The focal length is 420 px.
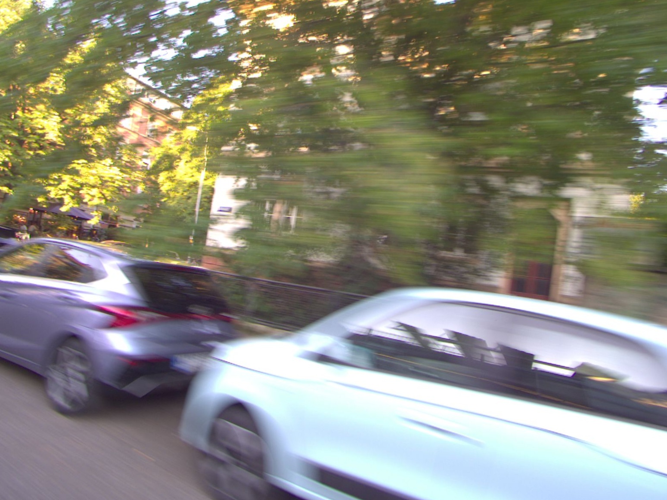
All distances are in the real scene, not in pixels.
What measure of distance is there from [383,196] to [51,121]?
28.3 meters

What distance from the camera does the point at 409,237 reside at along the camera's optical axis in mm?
2924

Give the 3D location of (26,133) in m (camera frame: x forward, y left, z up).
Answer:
(26.66, 19.36, 7.10)

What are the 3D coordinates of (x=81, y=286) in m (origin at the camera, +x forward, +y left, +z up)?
(3.82, 2.30, -0.32)

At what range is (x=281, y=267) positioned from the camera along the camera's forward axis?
10.2ft

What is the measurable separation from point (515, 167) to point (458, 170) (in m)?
0.57

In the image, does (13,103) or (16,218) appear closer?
(13,103)

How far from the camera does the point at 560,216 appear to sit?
415cm

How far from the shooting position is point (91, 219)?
3352 centimetres

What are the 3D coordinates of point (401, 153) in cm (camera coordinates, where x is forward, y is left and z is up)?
(300, -47, 65)

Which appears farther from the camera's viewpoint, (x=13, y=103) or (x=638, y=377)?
(x=13, y=103)

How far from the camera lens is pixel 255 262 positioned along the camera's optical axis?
3056mm

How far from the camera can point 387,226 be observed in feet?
8.01

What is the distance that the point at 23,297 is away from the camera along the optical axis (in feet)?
13.1

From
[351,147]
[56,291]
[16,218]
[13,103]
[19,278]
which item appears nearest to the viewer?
[351,147]

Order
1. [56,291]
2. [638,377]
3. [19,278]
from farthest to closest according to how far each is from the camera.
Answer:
[19,278] → [56,291] → [638,377]

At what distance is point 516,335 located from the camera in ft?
7.07

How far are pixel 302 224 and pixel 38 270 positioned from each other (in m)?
2.89

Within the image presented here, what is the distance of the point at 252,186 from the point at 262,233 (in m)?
0.37

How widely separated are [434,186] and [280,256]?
46.0 inches

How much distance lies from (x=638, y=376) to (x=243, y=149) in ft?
10.4

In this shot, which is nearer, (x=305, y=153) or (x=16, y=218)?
(x=305, y=153)

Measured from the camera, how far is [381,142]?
3.06 meters
